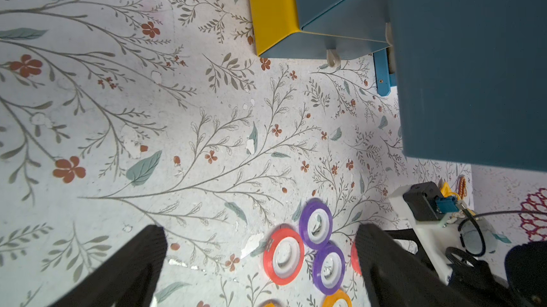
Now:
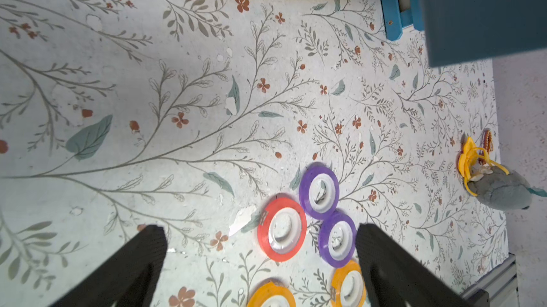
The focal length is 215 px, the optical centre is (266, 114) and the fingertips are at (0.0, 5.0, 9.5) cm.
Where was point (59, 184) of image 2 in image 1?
[117, 205]
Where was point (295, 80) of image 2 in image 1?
[302, 126]
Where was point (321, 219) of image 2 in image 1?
[316, 249]
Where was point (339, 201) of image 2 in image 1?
[332, 234]
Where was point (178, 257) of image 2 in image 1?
[199, 274]
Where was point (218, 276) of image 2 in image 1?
[229, 293]
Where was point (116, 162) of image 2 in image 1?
[161, 189]
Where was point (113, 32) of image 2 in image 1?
[169, 84]
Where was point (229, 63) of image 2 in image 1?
[252, 111]
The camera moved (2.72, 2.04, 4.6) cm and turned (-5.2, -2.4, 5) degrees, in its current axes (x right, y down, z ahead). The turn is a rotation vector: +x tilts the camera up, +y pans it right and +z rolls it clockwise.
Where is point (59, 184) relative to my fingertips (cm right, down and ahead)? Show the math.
In image 1: (117, 205)
Lens distortion: small
With the camera's turn undone = (117, 205) rotated by (5.2, 2.4, -5) degrees = (142, 192)
Shift in x = 142 − 59 = 83 px
Pixels from centre = 142 − 266 = -124 px
Depth = (focal length × move right − pixels from centre × move ahead) ÷ shift = (215 × 2.72 − (-124) × 4.6) ÷ 83 = (584.8 − (-570.4)) ÷ 83 = 1155.2 ÷ 83 = 13.9 cm
Right of the camera ≈ -13.4 cm
Down from the camera ≈ 4.3 cm
Offset = (right, down, depth) − fingertips = (-13.4, 4.3, 13.9) − (0.0, 5.0, 9.5) = (-13.4, -0.7, 4.4) cm
Between the fingers? no
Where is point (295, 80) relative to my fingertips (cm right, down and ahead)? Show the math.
In image 1: (302, 126)
Lens distortion: small, but non-square pixels can throw off triangulation
Depth ≈ 23.8 cm
Right of the camera ≈ 3.2 cm
Down from the camera ≈ -3.6 cm
Offset = (right, down, depth) − fingertips = (3.2, -3.6, 23.8) − (0.0, 5.0, 9.5) = (3.2, -8.6, 14.3) cm
Between the fingers? no
